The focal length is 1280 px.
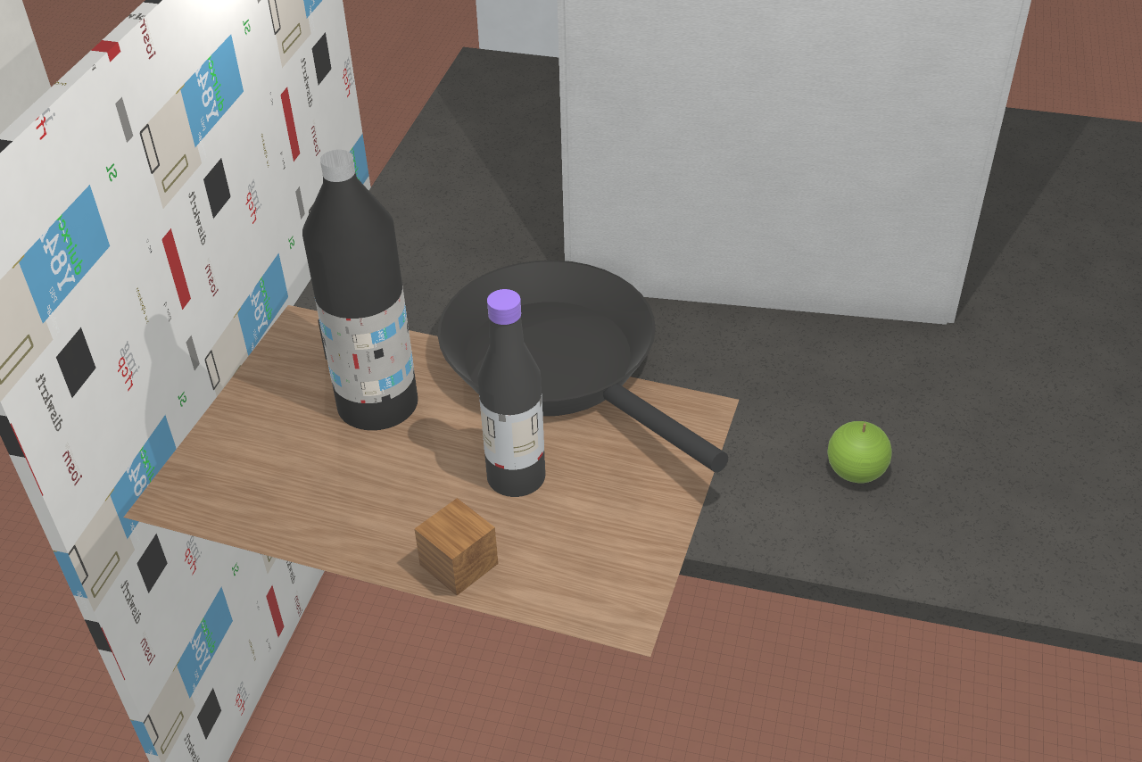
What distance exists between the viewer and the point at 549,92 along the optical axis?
186.8 centimetres

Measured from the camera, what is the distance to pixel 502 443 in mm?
1236

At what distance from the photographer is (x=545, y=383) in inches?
55.24

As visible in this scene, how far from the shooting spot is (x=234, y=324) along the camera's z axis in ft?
5.920

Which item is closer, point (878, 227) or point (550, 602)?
point (550, 602)

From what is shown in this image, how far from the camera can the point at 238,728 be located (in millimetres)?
2040

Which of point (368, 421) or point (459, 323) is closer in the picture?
point (368, 421)

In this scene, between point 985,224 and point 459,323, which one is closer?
point 459,323

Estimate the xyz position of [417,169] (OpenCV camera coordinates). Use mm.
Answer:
(-206, -286, 1727)

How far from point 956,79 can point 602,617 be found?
2.066 feet

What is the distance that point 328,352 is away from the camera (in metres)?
1.308

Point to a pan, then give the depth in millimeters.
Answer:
[570, 342], 1453 millimeters

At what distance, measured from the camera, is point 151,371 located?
160.6 cm

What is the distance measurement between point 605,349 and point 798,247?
0.802 ft

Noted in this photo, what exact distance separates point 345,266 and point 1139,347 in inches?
34.73

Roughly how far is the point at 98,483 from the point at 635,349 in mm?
663

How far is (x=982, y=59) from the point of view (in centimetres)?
124.5

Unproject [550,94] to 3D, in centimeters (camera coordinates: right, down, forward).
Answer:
(-2.9, -41.8, 186.4)
